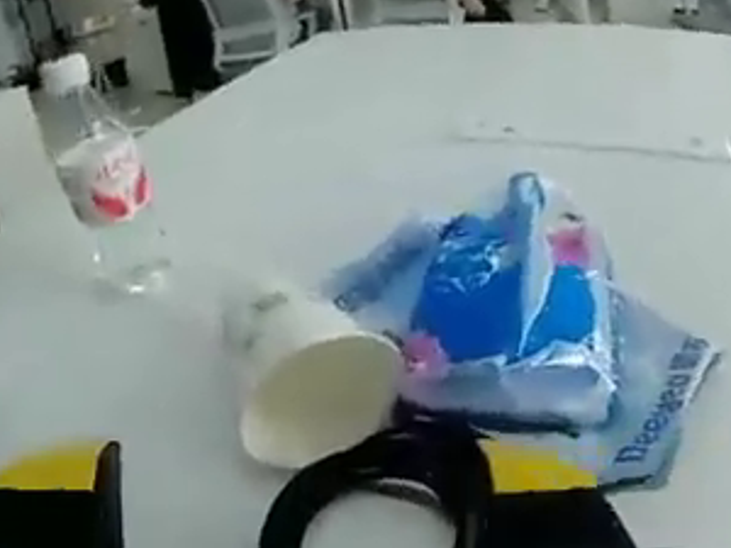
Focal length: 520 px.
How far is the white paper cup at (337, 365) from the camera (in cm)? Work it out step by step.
Physical span ≈ 6.7 cm
Opposite edges: (241, 383), (397, 355)
Span in the image = √((397 − 241)² + (383 − 355)²) = 158 px
Distance = focal length × physical span / span in the image = 520 × 6.7 / 158 = 22.1 cm
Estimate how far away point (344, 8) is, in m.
3.561
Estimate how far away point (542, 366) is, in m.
0.182
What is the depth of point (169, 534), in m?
0.196
